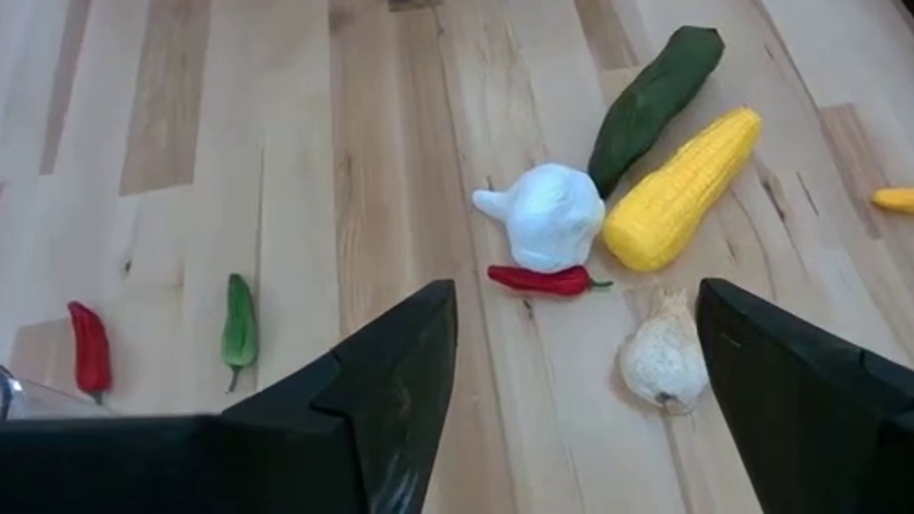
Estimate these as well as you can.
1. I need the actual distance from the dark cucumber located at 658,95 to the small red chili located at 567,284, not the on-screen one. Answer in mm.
123 mm
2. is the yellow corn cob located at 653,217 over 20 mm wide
Yep
